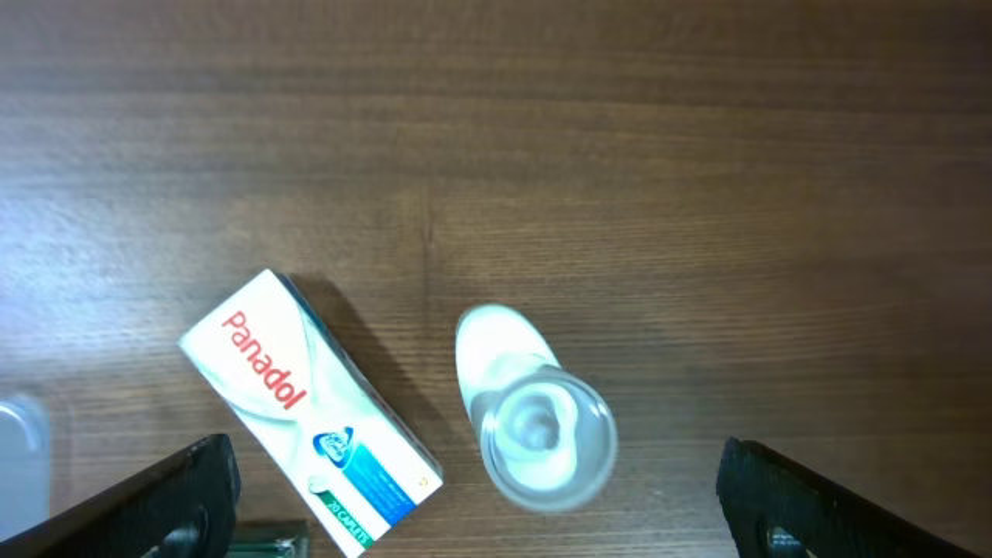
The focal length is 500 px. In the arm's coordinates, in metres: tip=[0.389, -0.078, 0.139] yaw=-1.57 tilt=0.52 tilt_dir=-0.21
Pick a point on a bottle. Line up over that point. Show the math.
Bottle: pixel (533, 427)
Where the gripper would land: (483, 446)
Offset right in the image ~ 0.011 m
Offset up in the image ~ 0.004 m
Image right, in the arm's axes = (cos(yaw), sin(yaw)) = (cos(-1.57), sin(-1.57)) = (0.001, -1.000)
Image up, in the arm's axes = (-sin(yaw), cos(yaw)) = (1.000, 0.001)
Move = offset right * image right + offset up * image up = 0.011 * (0.001, -1.000) + 0.004 * (1.000, 0.001) = (0.004, -0.011) m
Goal = tip + move = (0.389, -0.078) + (0.004, -0.011) = (0.393, -0.089) m
Length of the move = sqrt(0.004**2 + (-0.011)**2) = 0.012 m
Lined up before the move (within 0.02 m)? 0.012 < 0.02, so yes
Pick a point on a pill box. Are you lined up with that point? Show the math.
Pill box: pixel (303, 411)
Where the gripper would land: (483, 446)
Offset right in the image ~ -0.064 m
Offset up in the image ~ -0.012 m, after correcting for the viewing angle (in raw pixels, the point is above the landing spot)
Image right, in the arm's axes = (cos(yaw), sin(yaw)) = (cos(-1.57), sin(-1.57)) = (0.001, -1.000)
Image up, in the arm's axes = (-sin(yaw), cos(yaw)) = (1.000, 0.001)
Move = offset right * image right + offset up * image up = -0.064 * (0.001, -1.000) + (-0.012) * (1.000, 0.001) = (-0.012, 0.064) m
Goal = tip + move = (0.389, -0.078) + (-0.012, 0.064) = (0.377, -0.014) m
Length of the move = sqrt((-0.012)**2 + 0.064**2) = 0.065 m
Lined up (within 0.02 m)? 0.065 >= 0.02, so no
